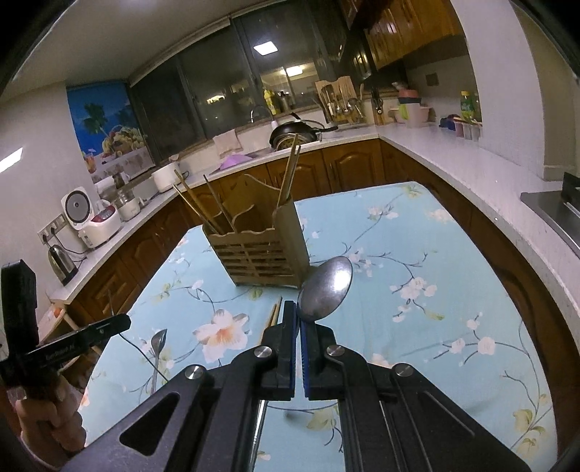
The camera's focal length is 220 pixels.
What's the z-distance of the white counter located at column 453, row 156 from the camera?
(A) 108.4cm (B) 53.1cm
B

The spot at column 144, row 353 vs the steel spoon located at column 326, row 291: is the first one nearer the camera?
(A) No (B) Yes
A

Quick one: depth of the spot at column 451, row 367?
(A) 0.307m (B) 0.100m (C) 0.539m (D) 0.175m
D

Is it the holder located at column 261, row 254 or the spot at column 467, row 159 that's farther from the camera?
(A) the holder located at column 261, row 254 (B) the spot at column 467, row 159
B

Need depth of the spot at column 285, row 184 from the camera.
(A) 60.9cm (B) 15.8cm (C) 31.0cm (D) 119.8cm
C

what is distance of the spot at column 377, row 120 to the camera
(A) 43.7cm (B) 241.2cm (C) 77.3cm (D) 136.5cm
D

